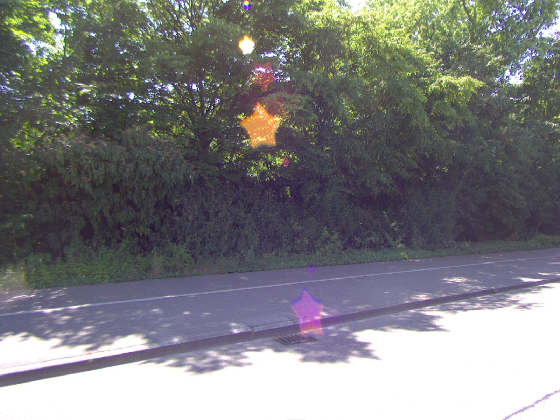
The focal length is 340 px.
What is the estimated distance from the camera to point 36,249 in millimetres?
9589

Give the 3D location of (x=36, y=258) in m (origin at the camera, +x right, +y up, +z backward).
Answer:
(-5.38, -1.03, -7.93)

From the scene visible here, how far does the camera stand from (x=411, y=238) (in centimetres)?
1335

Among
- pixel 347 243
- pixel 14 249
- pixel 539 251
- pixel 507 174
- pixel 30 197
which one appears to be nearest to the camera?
pixel 14 249

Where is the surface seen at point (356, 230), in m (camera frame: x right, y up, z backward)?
(3.00, -0.77, -13.38)

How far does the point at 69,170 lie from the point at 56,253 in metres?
2.71

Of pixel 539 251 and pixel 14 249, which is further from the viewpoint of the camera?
pixel 539 251

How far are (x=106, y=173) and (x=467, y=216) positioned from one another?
16242 mm

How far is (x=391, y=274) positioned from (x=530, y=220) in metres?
20.8

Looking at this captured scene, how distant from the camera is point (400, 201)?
47.7ft

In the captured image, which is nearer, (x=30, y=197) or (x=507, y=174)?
(x=30, y=197)

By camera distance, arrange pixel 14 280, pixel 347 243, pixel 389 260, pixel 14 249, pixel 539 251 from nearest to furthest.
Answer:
pixel 14 280 → pixel 14 249 → pixel 389 260 → pixel 347 243 → pixel 539 251

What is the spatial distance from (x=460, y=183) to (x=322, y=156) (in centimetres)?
834

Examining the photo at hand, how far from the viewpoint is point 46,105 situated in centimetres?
814

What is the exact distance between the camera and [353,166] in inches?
506

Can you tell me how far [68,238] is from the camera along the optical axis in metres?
9.62

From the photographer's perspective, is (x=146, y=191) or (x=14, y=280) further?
(x=146, y=191)

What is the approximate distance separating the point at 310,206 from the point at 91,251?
6742 mm

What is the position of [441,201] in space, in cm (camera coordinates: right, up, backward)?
(707, 35, -1470)

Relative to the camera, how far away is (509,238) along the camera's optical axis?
1696cm

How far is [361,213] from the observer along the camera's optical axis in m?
13.7

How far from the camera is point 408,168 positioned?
15.4m

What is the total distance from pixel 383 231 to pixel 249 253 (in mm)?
6159
